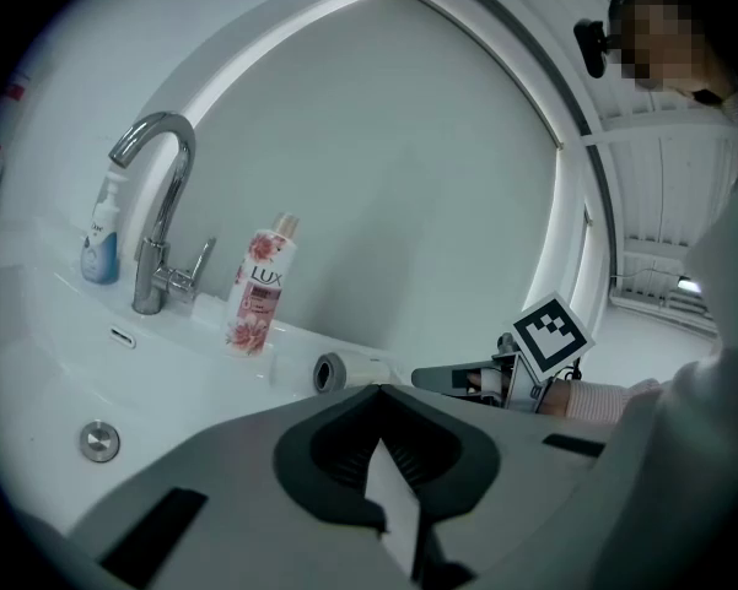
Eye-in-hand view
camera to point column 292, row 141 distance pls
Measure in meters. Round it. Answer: 0.37 meters
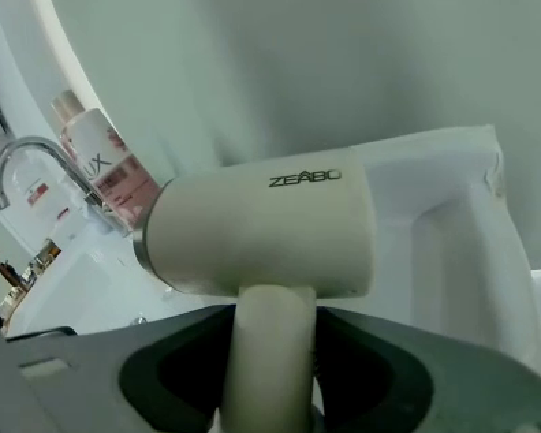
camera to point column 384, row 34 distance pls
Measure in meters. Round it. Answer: 0.15 meters
